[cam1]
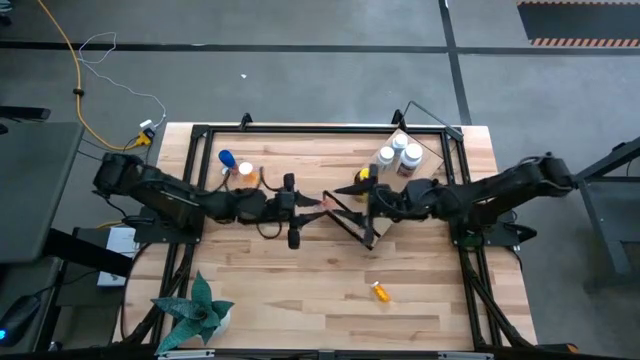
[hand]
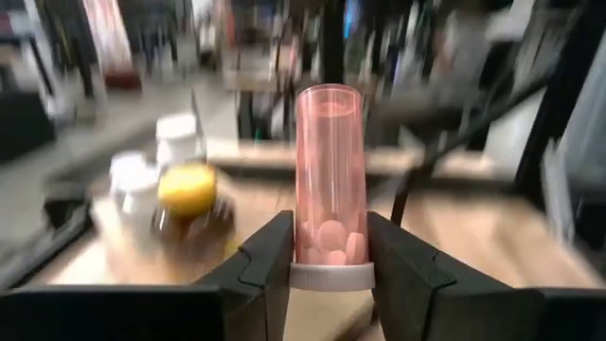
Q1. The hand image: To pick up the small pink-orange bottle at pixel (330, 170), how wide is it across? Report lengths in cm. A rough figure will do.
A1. Roughly 2 centimetres

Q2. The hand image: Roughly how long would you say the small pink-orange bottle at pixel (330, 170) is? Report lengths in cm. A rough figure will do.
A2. Roughly 7 centimetres

